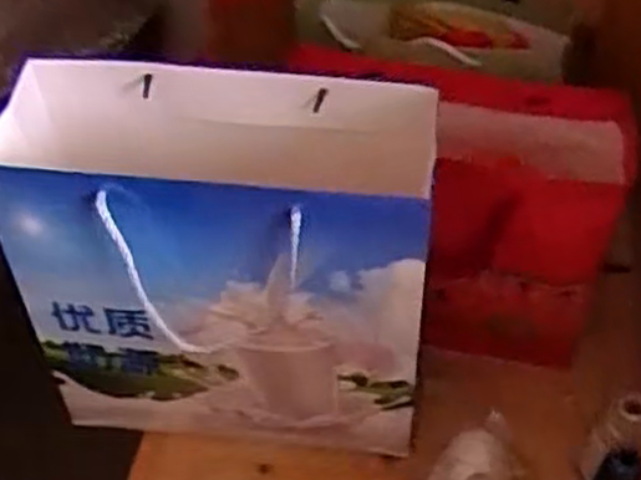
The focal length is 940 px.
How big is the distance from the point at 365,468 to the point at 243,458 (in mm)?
117

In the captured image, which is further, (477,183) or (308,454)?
(308,454)

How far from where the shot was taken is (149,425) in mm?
891

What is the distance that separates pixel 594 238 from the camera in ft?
2.668

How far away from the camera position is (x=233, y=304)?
75.1 cm

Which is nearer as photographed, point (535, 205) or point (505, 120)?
point (535, 205)

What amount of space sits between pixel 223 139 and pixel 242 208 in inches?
5.94

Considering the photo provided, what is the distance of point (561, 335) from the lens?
35.89 inches

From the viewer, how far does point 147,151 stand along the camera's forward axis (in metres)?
0.843

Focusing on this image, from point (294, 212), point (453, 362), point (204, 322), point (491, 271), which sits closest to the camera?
point (294, 212)

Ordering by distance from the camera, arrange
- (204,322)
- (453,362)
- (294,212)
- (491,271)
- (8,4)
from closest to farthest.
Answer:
(294,212) < (204,322) < (491,271) < (453,362) < (8,4)

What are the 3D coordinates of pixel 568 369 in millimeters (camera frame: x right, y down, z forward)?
(258, 136, 968)

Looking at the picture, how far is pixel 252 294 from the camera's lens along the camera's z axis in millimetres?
741

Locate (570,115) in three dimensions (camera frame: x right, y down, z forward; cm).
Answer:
(23.6, -11.8, 87.9)

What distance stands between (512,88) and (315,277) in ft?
0.975

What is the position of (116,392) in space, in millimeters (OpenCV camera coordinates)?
(-185, 139, 863)

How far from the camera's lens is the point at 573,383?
96.0 centimetres

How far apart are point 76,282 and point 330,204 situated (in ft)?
0.766

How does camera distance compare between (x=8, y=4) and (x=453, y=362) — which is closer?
(x=453, y=362)

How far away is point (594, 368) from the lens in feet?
3.164

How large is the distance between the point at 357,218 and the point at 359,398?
22.0 centimetres

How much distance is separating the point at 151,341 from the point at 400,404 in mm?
222

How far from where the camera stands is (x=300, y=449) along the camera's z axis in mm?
892
